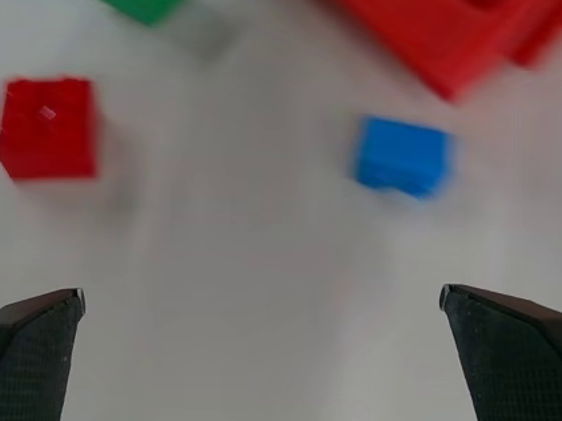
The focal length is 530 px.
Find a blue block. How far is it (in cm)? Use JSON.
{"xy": [402, 156], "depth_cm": 20.2}
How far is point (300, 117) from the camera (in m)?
0.232
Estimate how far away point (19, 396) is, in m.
0.073
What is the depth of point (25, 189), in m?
0.219
